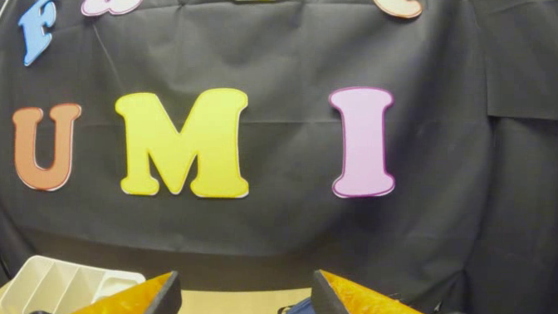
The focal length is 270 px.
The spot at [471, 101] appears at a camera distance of 0.69 meters.
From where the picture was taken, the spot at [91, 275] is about 0.48 meters away.
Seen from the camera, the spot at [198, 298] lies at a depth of 0.68 meters.
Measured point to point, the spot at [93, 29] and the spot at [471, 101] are 1.19 meters apart.
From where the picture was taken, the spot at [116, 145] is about 0.67 meters away.
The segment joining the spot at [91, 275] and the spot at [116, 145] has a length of 0.41 meters.
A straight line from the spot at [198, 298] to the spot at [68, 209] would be 0.53 meters long.
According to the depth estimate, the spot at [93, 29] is 0.62 meters from the camera.
